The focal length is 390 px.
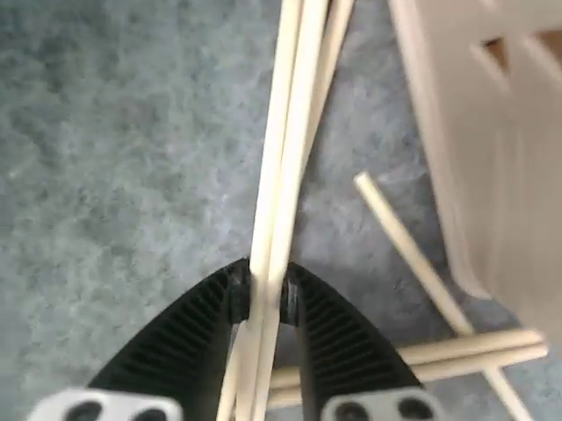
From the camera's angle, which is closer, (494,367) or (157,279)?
(157,279)

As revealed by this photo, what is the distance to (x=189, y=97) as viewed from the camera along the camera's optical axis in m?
0.112

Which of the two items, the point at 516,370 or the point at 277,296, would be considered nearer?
the point at 277,296

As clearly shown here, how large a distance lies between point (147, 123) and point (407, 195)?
0.271 feet

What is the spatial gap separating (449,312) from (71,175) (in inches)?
5.15

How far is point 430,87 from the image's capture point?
0.112m

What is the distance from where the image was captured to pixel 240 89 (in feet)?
0.370

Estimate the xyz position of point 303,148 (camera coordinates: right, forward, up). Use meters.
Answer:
(0.004, 0.112, 0.018)

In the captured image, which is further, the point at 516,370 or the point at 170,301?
the point at 516,370

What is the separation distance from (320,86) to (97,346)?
0.110m

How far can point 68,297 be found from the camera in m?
0.125

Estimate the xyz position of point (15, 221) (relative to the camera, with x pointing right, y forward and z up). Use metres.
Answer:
(-0.080, 0.116, -0.003)

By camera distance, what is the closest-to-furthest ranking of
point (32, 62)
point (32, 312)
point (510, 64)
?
1. point (510, 64)
2. point (32, 62)
3. point (32, 312)

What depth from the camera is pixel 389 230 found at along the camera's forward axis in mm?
130

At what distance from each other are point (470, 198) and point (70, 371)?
14.1 cm

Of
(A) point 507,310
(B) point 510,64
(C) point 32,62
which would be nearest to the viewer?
(B) point 510,64

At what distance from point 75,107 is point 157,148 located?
2.4 centimetres

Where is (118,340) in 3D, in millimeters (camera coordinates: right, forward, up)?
(-57, 132, -43)

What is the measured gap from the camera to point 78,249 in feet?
0.397

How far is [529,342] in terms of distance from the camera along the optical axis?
143 mm

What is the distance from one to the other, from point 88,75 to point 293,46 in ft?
0.183

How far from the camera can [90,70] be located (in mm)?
107

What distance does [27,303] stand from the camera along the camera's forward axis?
0.124 metres
